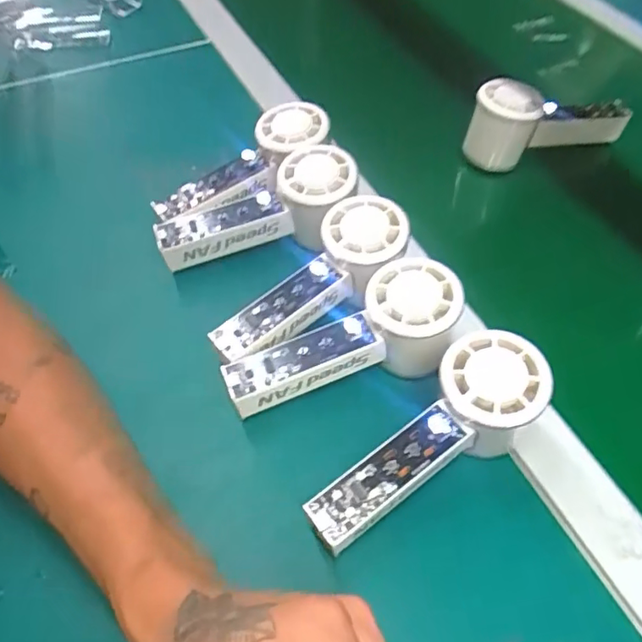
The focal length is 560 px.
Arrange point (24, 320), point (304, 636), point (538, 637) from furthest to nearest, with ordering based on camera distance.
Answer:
point (24, 320) > point (538, 637) > point (304, 636)

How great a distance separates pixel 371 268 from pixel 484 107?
0.766 ft

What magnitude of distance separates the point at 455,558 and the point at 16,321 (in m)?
0.27

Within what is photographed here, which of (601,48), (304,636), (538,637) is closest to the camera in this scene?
(304,636)

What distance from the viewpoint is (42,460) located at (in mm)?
277

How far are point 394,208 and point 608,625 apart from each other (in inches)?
10.37

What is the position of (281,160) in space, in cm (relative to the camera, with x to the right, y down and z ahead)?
(-2.9, -11.9, 41.7)

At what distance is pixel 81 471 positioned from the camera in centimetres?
27.2

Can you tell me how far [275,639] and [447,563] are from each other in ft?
0.43

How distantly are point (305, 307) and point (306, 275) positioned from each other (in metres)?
0.02

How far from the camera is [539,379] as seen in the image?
0.30 meters

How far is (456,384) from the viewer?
1.003 feet

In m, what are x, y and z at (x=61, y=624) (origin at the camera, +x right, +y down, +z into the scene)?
(-0.131, 0.153, 0.285)

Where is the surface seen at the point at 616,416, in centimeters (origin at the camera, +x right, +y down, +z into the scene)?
(29.3, 9.5, 56.1)

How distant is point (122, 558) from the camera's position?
0.824ft

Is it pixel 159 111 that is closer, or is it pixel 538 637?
pixel 538 637

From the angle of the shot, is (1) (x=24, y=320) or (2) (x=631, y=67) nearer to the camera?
(1) (x=24, y=320)

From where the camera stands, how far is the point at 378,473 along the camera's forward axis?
29.5 cm

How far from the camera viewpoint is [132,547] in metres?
0.25

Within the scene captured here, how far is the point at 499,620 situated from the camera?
288 mm

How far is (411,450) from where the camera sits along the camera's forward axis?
0.987 feet

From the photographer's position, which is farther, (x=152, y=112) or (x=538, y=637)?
(x=152, y=112)

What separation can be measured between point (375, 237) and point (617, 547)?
224 mm
